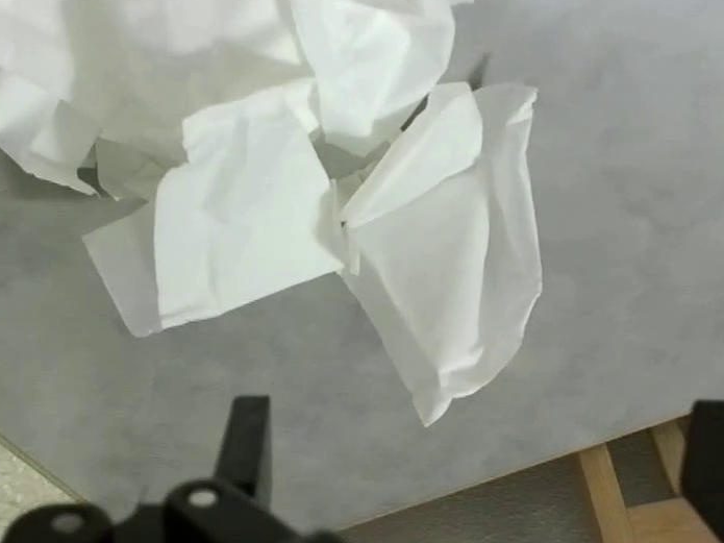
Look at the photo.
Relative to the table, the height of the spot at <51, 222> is 0 millimeters.
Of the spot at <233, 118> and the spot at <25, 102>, the spot at <233, 118> is higher.
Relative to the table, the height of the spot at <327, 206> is 89 millimeters.
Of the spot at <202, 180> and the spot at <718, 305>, the spot at <202, 180> is higher.
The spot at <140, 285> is 114 millimeters above the table.
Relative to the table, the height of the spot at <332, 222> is 89 millimeters.
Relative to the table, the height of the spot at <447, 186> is 86 millimeters.
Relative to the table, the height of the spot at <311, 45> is 94 millimeters.
